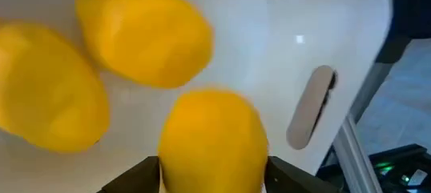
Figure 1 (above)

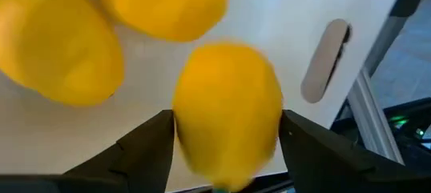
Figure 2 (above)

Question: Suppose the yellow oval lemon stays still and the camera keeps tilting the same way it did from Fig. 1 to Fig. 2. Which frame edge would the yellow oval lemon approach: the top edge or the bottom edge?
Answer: The top edge

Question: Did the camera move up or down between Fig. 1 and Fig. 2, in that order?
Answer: Down

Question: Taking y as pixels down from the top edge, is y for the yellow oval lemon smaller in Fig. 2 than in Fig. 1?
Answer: Yes

